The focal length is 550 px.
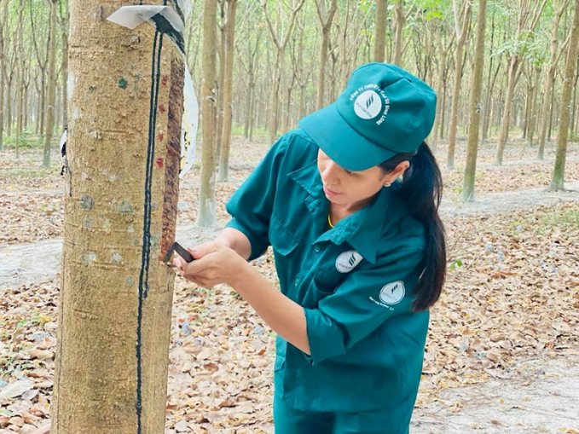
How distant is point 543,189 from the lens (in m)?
9.64

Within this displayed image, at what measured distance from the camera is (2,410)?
8.38 feet

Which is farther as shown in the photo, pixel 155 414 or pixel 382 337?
pixel 382 337

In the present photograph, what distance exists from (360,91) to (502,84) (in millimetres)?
28675

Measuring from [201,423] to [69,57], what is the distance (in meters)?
2.17

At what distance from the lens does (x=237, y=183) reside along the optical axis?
1059 cm

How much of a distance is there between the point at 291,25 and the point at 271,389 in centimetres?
979

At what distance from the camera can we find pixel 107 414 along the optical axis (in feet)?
3.53

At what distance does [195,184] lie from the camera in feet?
34.9

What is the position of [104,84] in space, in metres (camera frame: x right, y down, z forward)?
(-0.34, -0.24, 1.01)

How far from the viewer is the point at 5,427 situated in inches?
94.9

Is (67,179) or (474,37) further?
(474,37)

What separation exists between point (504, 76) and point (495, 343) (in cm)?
2626

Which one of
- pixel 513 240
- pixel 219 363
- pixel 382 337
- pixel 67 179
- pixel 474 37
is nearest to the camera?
pixel 67 179

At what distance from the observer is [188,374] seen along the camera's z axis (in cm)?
330

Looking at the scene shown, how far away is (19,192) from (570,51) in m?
8.96

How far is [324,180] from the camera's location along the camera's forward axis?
1246 mm

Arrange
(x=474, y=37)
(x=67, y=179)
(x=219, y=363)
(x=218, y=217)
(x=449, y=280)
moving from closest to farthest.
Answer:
(x=67, y=179) < (x=219, y=363) < (x=449, y=280) < (x=218, y=217) < (x=474, y=37)

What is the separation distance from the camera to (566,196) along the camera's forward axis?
894cm

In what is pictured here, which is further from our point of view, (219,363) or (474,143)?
(474,143)

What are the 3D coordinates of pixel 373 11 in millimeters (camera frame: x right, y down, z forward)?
(2131, -5187, 13838)

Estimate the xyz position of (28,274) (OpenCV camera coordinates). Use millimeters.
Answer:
(-2371, 527, 4979)

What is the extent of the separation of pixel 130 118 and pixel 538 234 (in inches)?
258
